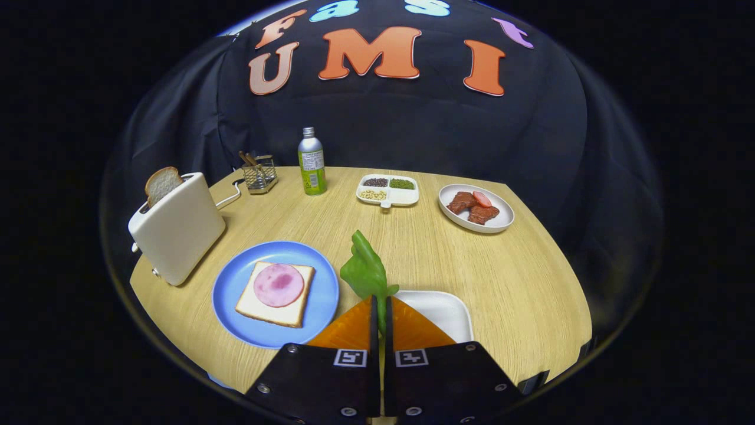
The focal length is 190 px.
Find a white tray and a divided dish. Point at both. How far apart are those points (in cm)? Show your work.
White tray: at (451, 313), depth ≈ 22.5 cm
Divided dish: at (389, 190), depth ≈ 49.6 cm
Gap in the image plane ≈ 24.7 cm
Depth gap = 49.6 − 22.5 = 27.1 cm
Straight-line distance = √(gap in the image plane² + depth gap²) = √(24.7² + 27.1²) = 36.7 cm
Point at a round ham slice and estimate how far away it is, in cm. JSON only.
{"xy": [278, 285], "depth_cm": 22.7}
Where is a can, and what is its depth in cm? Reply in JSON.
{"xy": [311, 162], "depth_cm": 43.2}
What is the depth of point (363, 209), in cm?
44.5
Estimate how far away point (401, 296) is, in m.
0.249
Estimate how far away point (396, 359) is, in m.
0.061
